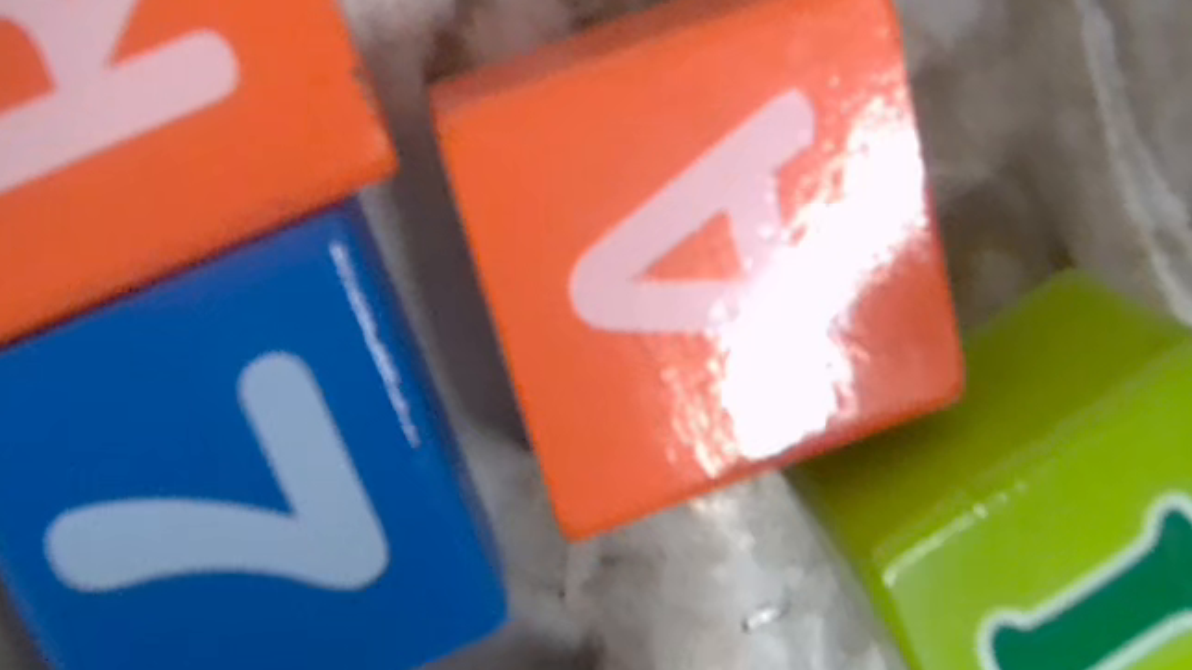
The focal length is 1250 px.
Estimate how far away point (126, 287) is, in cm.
7.7
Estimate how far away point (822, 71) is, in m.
0.079
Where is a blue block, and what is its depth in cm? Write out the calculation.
Position in the image: (202, 467)
Opposite edges: (10, 591), (442, 412)
Apparent size = sqrt((442 - 10)^2 + (591 - 412)^2) = 468 px
Actual size: about 2.9 cm
Depth = focal length * actual size / apparent size = 1250 * 2.9 / 468 = 7.7 cm
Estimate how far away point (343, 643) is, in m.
0.084
